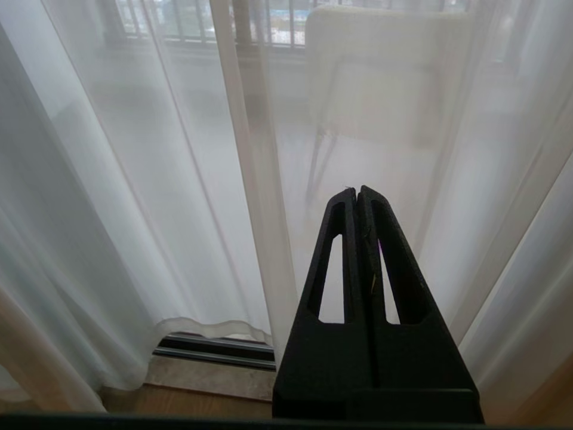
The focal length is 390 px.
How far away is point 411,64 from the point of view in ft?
1.501

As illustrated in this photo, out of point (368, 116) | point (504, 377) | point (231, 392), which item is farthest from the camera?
point (231, 392)

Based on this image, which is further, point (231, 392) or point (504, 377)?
point (231, 392)

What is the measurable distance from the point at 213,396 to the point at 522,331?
2.774ft

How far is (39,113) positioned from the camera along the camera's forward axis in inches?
24.16

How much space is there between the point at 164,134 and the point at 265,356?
78.2 cm

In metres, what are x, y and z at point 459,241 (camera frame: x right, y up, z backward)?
(0.293, -0.046, -0.627)

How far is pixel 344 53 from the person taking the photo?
1.525 feet

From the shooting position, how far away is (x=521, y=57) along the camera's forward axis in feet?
1.382

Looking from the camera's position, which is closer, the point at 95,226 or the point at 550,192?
the point at 550,192

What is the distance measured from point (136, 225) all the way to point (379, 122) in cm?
52.9

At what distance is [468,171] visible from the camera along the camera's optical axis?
535 mm

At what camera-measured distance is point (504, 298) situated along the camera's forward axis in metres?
0.644

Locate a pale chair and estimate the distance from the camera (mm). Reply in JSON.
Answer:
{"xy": [384, 71], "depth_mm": 469}

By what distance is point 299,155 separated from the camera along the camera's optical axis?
568 mm

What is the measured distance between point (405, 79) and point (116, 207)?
572 mm

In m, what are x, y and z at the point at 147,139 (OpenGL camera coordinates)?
(-0.221, 0.120, -0.639)

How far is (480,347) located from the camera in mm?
751
